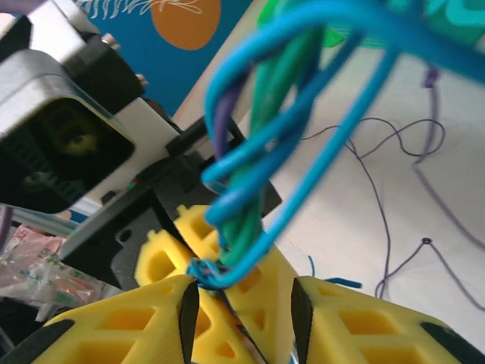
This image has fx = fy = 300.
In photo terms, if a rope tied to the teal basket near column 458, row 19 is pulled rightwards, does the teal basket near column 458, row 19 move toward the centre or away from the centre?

away from the centre

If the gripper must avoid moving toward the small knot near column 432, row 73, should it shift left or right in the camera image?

left

